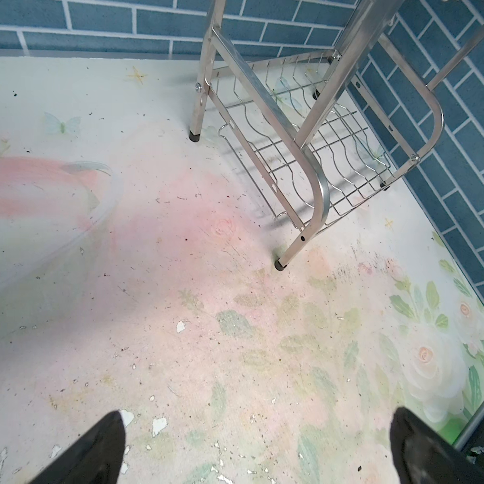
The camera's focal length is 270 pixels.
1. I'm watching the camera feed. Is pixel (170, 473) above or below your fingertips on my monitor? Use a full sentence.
Pixel (170, 473) appears below the fingertips in the shot.
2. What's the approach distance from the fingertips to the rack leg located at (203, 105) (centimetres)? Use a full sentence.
Looking down the gripper's axis, the fingertips are behind the rack leg located at (203, 105) by 34.9 centimeters.
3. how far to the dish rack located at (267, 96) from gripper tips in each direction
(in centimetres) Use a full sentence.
In the end effector's own frame, reaching the dish rack located at (267, 96) takes a move of 1.0 centimeters right, 10.2 centimeters up and 25.3 centimeters forward.
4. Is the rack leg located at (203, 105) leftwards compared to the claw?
Yep.
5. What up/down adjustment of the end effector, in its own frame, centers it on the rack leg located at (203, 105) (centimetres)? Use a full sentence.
To line the gripper up with the rack leg located at (203, 105) in its own frame, it must move 9.6 centimeters up.
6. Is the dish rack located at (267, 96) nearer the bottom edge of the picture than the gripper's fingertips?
Nope.
